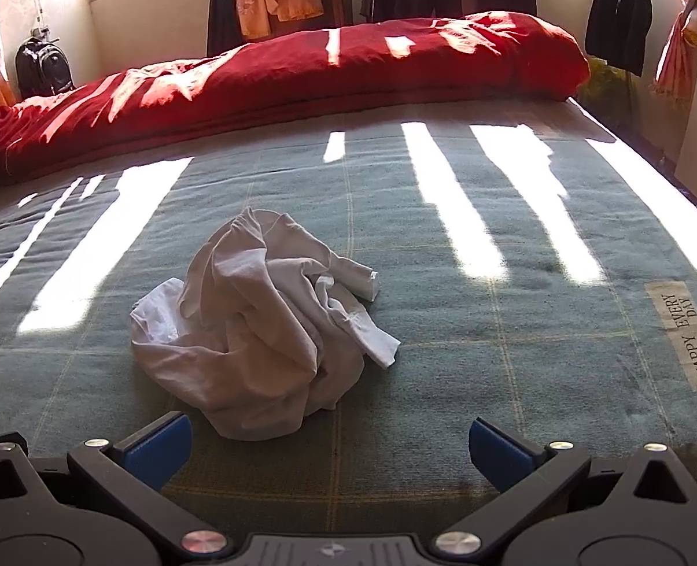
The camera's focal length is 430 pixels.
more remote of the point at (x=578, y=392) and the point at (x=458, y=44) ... The point at (x=458, y=44).
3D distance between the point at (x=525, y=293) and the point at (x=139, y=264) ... 50.4cm.
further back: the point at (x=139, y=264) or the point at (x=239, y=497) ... The point at (x=139, y=264).
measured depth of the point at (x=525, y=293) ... 44.9cm.
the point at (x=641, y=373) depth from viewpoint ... 35.8cm.
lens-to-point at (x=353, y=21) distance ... 187.2cm.
